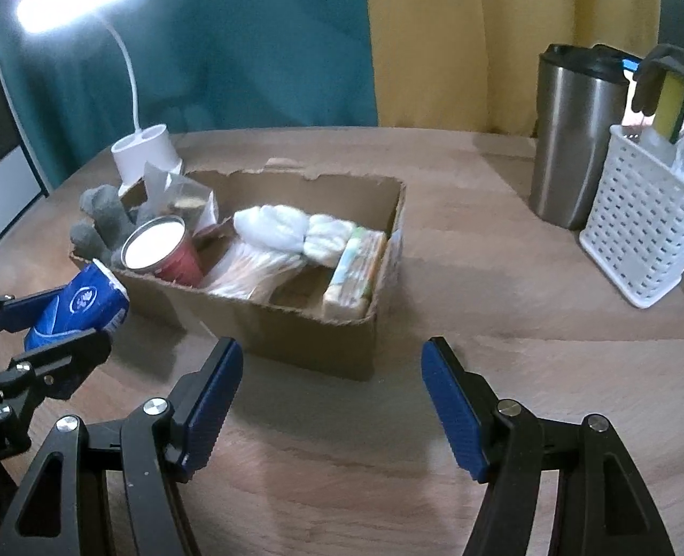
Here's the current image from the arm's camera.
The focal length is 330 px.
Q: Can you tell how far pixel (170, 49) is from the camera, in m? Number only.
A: 0.397
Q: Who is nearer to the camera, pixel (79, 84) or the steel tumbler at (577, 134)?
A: steel tumbler at (577, 134)
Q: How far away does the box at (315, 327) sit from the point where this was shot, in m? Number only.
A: 0.156
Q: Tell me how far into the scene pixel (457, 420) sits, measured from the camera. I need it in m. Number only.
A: 0.082
